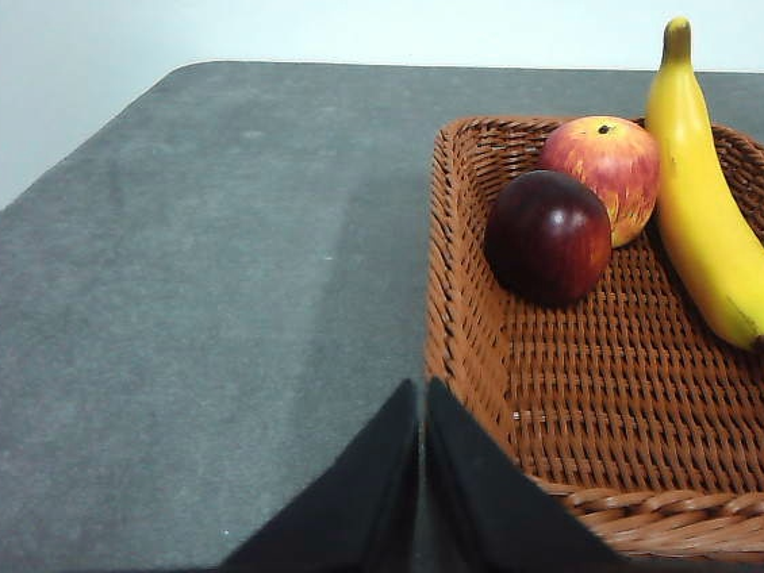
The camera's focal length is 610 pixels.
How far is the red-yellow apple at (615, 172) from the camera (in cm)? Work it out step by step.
True size ≈ 6.8 cm
Endpoints: (570, 122), (651, 211)
Size in the image = √((651 - 570)² + (211 - 122)²) = 120 px
Depth = focal length · true size / size in the image = 610 · 6.8 / 120 = 34.6 cm
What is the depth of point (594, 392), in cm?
27.3
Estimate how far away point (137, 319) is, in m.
0.32
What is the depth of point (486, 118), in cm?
40.6
